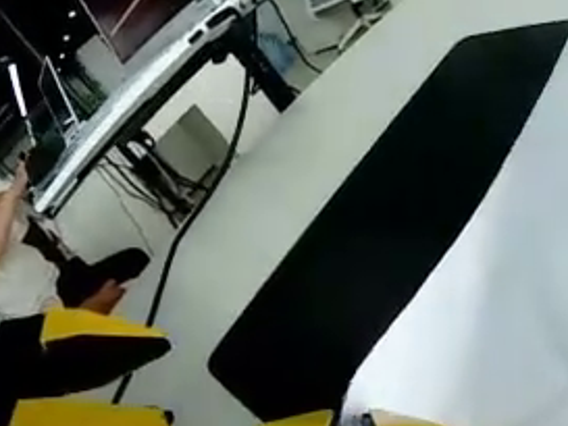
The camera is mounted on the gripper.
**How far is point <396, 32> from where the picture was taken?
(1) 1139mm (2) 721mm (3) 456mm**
3

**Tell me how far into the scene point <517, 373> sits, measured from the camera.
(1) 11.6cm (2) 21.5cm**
1

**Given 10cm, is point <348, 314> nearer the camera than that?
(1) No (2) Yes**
1

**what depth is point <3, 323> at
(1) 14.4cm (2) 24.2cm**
1

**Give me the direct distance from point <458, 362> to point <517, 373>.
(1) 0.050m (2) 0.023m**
2

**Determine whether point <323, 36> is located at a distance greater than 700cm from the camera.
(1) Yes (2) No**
2

